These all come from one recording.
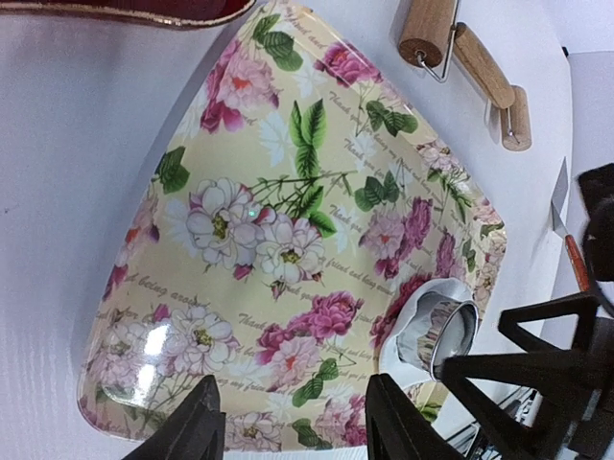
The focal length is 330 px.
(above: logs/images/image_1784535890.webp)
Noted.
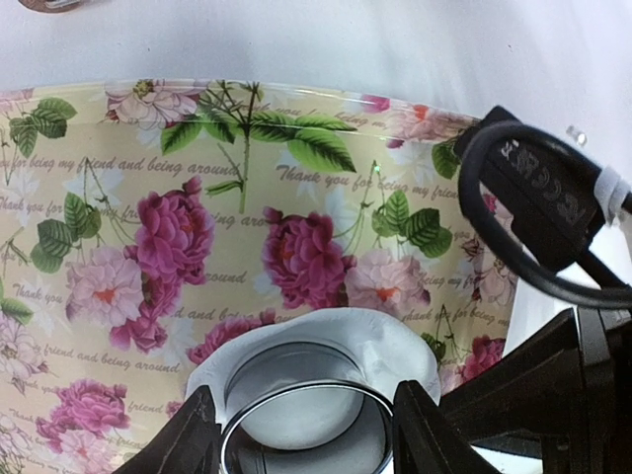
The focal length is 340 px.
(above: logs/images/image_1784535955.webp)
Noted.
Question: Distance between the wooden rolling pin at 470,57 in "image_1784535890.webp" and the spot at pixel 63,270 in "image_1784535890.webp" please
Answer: 28.6 cm

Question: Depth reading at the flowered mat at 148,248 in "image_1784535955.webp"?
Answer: 10.9 cm

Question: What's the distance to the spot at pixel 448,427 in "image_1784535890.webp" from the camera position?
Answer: 32.6 cm

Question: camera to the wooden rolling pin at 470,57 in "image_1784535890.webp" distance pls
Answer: 20.5 cm

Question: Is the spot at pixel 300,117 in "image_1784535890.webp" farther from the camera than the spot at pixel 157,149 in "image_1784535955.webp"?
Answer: Yes

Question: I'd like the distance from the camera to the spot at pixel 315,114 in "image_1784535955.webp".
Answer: 10.9 cm

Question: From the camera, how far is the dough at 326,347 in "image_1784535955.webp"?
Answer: 11.0 cm

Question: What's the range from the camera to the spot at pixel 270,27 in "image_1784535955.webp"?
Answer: 11.1 cm

